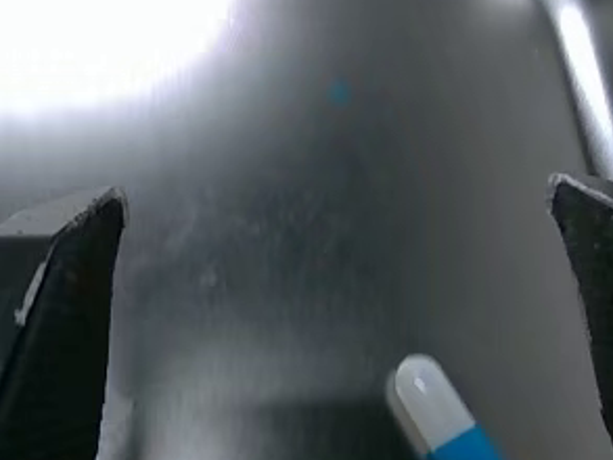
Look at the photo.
Input: Estimate depth: the point at (x=352, y=364). (Unit: millimetres)
Output: 128
Input: What's the range from the camera to the point at (x=413, y=124) in millimetres?
Output: 147
Input: Checking: how far is the point at (x=97, y=274) from my camera right now in millimetres?
Output: 91
Input: For this image, determine the depth of the point at (x=256, y=195). (Unit: millimetres)
Output: 138
Input: Check: the point at (x=250, y=176) nearer than 59 millimetres to camera?
Output: no
Input: depth of the point at (x=381, y=427)
(Unit: millimetres)
Output: 125
